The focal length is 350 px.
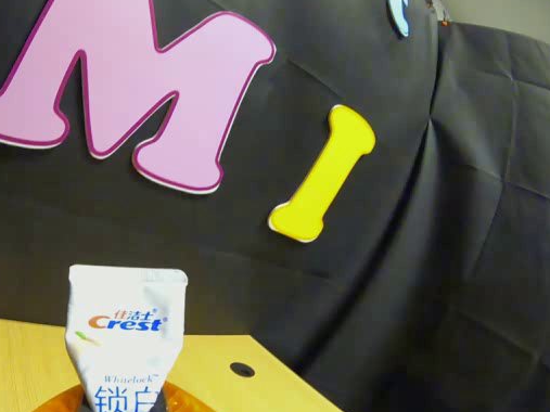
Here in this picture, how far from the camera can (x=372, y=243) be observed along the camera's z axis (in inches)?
34.77

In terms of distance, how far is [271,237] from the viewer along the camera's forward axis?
0.633m

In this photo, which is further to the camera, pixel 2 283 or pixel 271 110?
pixel 271 110

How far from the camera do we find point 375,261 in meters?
0.892

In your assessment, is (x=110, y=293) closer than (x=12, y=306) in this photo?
Yes

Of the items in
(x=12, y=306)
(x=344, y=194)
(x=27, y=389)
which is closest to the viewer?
(x=27, y=389)

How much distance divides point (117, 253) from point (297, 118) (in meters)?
0.376

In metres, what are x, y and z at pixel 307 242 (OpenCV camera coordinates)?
(0.068, 0.080, 0.707)

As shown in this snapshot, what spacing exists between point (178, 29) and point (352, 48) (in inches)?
13.81

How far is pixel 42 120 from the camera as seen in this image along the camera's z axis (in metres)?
0.318

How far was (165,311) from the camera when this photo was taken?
0.389ft

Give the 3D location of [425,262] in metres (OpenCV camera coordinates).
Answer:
(0.426, 0.153, 0.876)

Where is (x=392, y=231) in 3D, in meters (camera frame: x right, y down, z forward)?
(0.321, 0.066, 0.897)

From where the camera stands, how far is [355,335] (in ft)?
2.829

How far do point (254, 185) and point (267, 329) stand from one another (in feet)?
1.309

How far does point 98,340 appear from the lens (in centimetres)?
10.2

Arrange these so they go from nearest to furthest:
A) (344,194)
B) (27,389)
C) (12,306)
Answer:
(27,389) < (12,306) < (344,194)

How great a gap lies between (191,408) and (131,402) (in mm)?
22

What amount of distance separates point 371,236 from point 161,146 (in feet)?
2.010

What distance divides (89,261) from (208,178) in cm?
22.1

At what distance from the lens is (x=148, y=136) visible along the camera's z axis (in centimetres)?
41.8

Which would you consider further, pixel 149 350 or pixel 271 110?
pixel 271 110

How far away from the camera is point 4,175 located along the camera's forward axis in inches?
12.15
